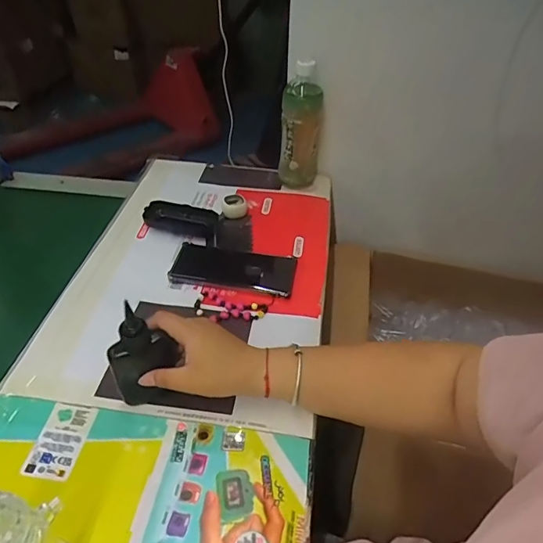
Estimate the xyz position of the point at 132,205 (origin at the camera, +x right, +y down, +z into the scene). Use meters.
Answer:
(-0.215, -0.102, 0.696)

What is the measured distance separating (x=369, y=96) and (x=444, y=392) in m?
0.390

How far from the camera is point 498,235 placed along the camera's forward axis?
901 mm

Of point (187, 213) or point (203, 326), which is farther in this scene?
point (187, 213)

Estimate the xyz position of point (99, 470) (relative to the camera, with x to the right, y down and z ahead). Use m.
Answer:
(-0.160, 0.186, 0.419)

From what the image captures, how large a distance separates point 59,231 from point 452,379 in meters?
0.697

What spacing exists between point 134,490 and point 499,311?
0.752 meters

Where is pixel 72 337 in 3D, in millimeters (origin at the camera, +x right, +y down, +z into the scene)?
(-248, 82, 559)

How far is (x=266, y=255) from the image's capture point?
2.104ft

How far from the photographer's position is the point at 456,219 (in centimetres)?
86.2

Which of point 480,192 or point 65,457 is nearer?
point 65,457

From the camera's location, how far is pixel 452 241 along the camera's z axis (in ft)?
3.058

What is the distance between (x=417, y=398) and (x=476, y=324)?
0.516m

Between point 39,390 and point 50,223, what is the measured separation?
16.48 inches

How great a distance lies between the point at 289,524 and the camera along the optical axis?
1.275ft

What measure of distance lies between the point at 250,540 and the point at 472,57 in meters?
0.447

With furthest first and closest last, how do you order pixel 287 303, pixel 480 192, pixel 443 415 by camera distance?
1. pixel 480 192
2. pixel 287 303
3. pixel 443 415

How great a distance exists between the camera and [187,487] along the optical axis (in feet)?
1.340

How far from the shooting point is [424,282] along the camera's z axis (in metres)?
0.876

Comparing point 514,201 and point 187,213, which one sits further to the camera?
point 514,201

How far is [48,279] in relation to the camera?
0.806 meters

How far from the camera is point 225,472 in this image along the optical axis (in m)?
0.420

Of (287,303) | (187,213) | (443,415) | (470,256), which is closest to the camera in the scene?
(443,415)
